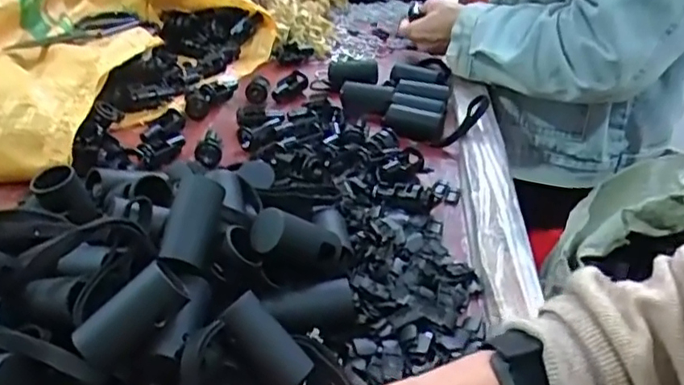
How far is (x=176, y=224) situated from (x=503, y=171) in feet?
1.141

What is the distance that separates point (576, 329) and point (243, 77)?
611 mm

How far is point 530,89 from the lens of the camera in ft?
2.340

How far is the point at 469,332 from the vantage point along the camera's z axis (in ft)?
1.460

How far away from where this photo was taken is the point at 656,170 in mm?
646

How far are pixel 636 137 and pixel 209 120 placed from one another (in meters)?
0.510

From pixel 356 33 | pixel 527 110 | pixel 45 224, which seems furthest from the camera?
pixel 356 33

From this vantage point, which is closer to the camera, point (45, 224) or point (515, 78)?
point (45, 224)

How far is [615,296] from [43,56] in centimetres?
67.2

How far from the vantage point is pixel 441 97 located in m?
0.739

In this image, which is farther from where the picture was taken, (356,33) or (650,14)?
(356,33)

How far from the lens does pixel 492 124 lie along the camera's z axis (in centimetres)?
70.6

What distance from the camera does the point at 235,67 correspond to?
2.771 ft

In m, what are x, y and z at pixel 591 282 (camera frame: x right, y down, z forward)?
(0.134, 0.049, 0.338)

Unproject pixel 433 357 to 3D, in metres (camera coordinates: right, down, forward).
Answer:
(0.060, 0.108, 0.410)

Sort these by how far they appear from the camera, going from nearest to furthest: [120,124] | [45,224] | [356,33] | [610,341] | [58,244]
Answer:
[610,341] < [58,244] < [45,224] < [120,124] < [356,33]

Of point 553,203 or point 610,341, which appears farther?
point 553,203

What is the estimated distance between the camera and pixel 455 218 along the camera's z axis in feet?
1.903

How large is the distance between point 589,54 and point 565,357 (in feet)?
1.359

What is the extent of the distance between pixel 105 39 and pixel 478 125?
1.484ft

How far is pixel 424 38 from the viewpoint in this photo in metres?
0.847

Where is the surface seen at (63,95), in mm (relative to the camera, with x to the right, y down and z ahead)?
(-276, -96, 623)

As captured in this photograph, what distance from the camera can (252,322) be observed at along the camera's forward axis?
1.240ft
